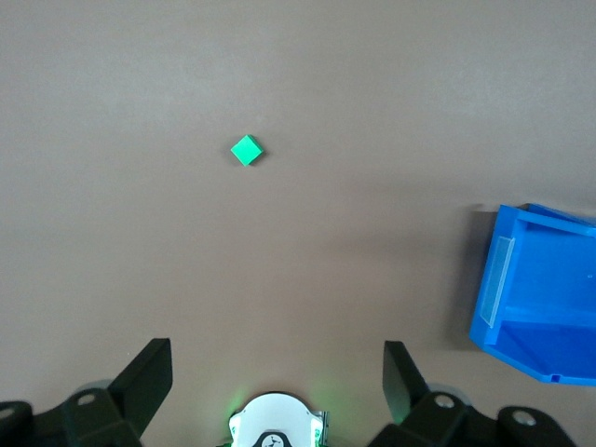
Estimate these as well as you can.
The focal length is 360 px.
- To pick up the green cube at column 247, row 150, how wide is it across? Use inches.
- My estimate is 1.4 in.
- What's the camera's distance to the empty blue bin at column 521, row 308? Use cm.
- It's about 65.0 cm away.
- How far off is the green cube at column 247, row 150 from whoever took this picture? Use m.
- 0.554 m.
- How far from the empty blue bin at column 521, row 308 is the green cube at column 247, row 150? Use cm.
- approx 56.0 cm
